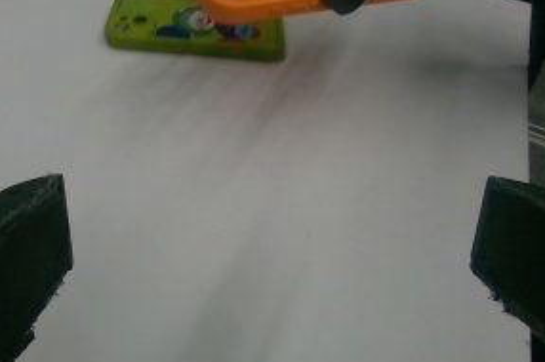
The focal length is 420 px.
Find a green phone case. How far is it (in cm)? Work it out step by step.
Position in the image: (157, 21)
Opposite edges: (110, 17), (283, 32)
Span in pixels = sqrt((283 - 110)^2 + (32 - 17)^2) = 174 px
Actual span ≈ 14.8 cm
Depth = focal length * actual span / span in pixels = 420 * 14.8 / 174 = 35.7 cm
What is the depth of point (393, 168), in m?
0.289
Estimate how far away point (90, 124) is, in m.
0.284
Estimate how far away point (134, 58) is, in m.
0.333
